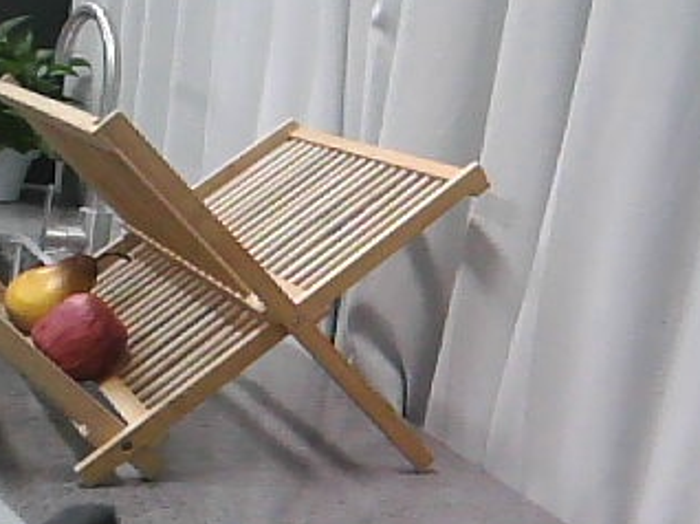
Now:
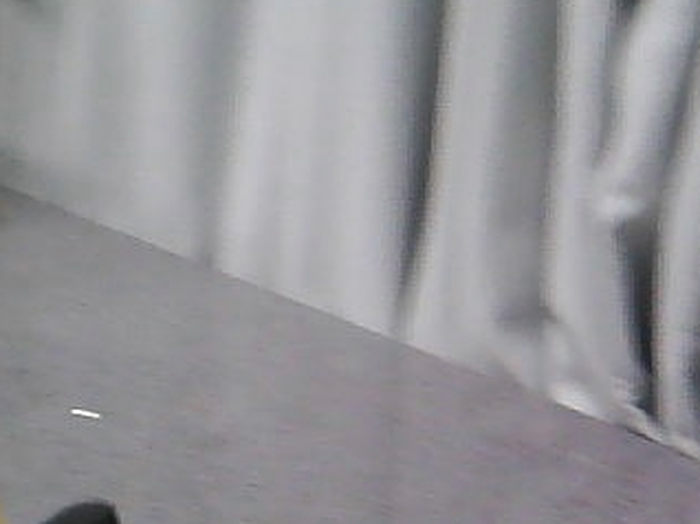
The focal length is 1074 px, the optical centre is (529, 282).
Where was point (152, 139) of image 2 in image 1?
[586, 426]
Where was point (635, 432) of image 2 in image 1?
out of view
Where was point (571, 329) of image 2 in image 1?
out of view
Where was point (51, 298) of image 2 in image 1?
out of view
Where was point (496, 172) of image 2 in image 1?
out of view
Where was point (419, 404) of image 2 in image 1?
out of view
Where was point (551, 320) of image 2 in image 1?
out of view
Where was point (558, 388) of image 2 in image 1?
out of view
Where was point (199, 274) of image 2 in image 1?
out of view
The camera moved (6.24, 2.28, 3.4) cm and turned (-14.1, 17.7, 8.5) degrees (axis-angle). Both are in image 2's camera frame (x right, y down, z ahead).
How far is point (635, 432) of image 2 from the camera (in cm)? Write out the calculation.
Same point in image 1: out of view, so can't triangulate
Depth by eye ≈ 62.2 cm
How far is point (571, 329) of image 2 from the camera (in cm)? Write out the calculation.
Same point in image 1: out of view, so can't triangulate
Depth by eye ≈ 62.7 cm
